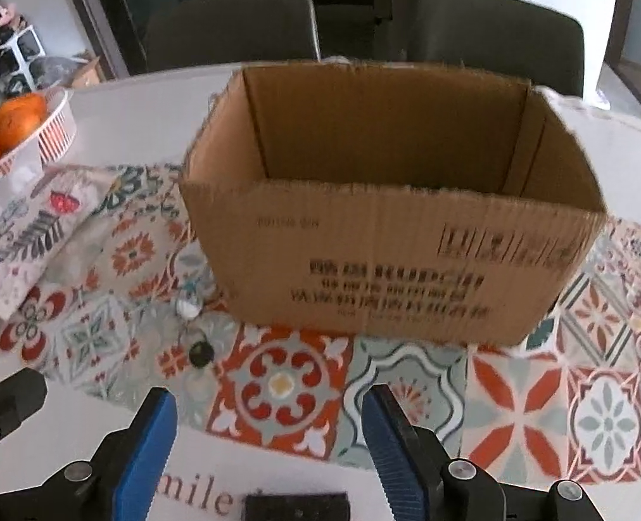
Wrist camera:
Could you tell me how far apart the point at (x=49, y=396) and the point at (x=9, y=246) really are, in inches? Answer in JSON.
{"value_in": 6.7}
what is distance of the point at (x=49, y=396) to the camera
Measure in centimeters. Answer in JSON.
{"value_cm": 27.3}
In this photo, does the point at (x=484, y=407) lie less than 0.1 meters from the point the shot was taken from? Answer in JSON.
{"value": false}
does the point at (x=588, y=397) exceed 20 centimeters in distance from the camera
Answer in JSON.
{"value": true}
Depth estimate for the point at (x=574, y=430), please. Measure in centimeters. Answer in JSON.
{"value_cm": 23.7}
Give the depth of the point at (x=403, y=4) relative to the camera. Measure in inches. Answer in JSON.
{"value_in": 52.5}
